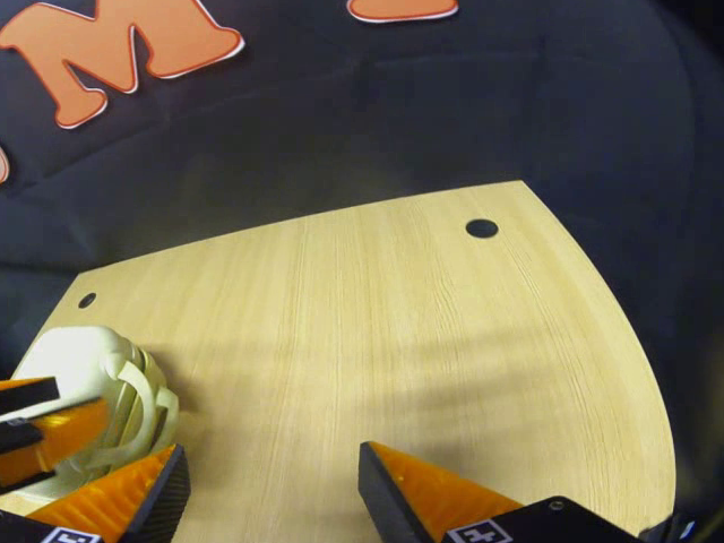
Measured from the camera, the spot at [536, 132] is 56.4 cm away.
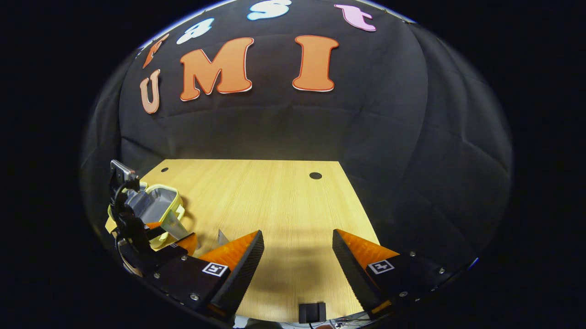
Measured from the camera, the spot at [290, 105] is 54.5 cm away.
